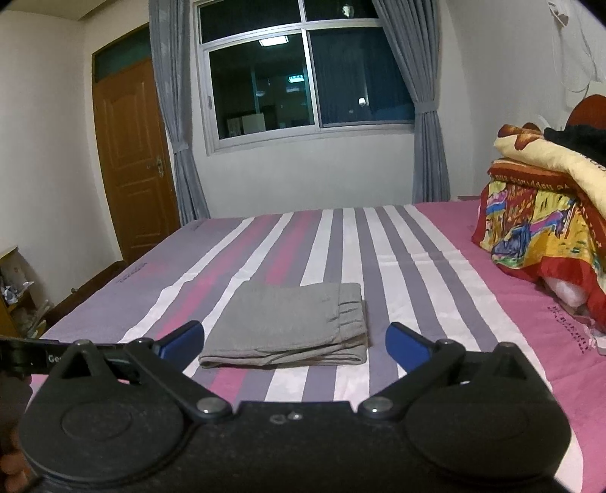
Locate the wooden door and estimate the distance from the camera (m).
[132, 159], 2.12 m

